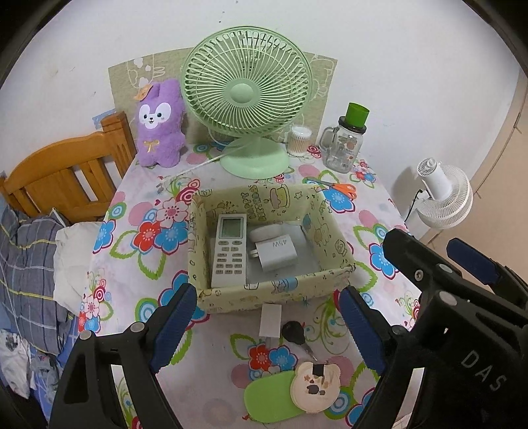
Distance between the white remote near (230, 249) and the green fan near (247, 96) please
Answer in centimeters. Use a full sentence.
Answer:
The 3D distance between the white remote near (230, 249) and the green fan near (247, 96) comes to 23.1 centimeters.
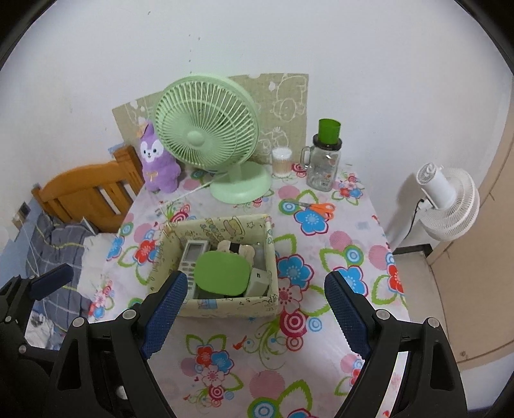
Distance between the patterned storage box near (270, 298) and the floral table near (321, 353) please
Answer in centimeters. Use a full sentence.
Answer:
The 3D distance between the patterned storage box near (270, 298) and the floral table near (321, 353) comes to 15.1 centimeters.
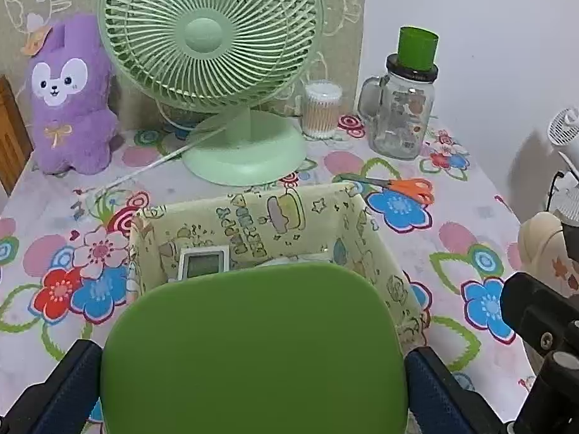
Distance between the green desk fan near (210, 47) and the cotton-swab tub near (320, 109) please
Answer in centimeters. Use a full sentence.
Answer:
The 3D distance between the green desk fan near (210, 47) and the cotton-swab tub near (320, 109) comes to 25.3 centimeters.
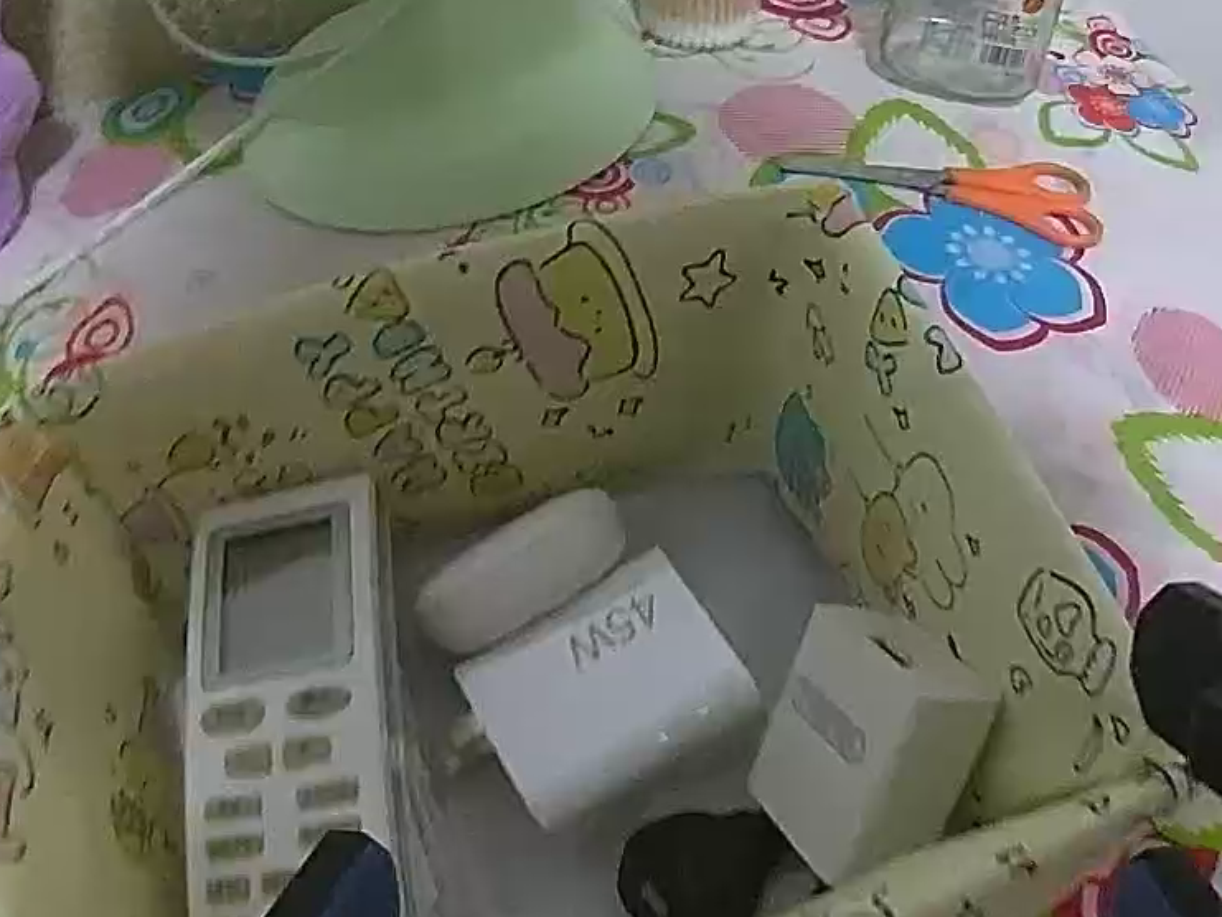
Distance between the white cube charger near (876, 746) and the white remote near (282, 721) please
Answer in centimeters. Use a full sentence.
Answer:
The 3D distance between the white cube charger near (876, 746) and the white remote near (282, 721) comes to 11.6 centimeters.
